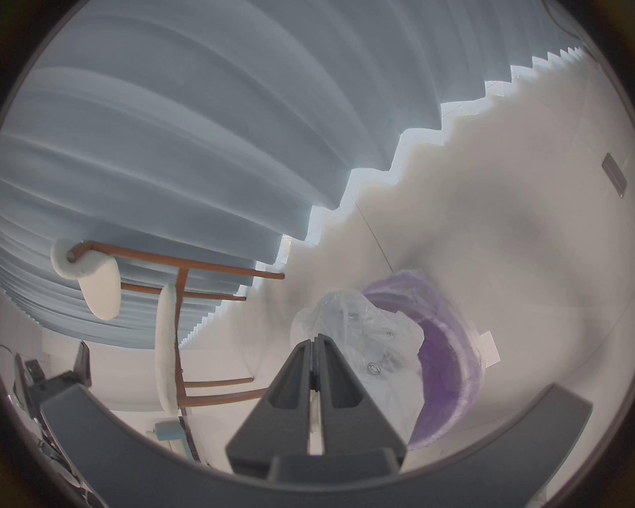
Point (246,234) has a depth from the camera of 62.1 centimeters.
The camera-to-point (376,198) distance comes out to 51.2 centimeters.
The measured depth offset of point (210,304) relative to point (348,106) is 71.2 centimeters.
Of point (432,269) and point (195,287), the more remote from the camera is point (195,287).
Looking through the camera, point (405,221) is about 43.6 centimeters away.
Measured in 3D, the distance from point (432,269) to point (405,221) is 14.9 centimeters.
